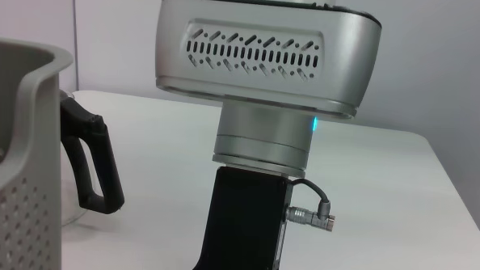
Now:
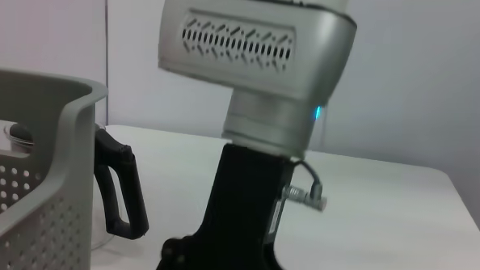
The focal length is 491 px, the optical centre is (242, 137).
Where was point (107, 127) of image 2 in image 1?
[75, 94]
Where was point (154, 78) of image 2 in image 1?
[125, 41]
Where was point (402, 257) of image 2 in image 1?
[385, 224]
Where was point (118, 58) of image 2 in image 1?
[86, 20]
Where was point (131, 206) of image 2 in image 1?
[104, 180]
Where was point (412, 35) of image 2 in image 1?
out of view
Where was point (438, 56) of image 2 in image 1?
[420, 17]
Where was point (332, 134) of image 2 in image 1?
hidden
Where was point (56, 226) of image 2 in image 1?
[19, 210]
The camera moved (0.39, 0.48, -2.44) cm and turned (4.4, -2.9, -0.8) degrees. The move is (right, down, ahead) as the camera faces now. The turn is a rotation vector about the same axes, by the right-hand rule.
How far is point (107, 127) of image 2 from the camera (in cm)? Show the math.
Same point in image 1: (75, 94)
Lens distortion: small
Without the rotation = (75, 94) rotated by (-4.4, 2.9, 0.8) degrees = (103, 130)
Shift in x = 103 − 107 = -4 px, too small to triangulate
Estimated depth ≈ 87.5 cm
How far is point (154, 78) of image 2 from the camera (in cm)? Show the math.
Same point in image 1: (125, 41)
Lens distortion: small
Without the rotation = (125, 41) rotated by (-4.4, 2.9, 0.8) degrees = (153, 79)
Shift in x = 153 − 154 = -1 px, too small to triangulate
Estimated depth ≈ 85.8 cm
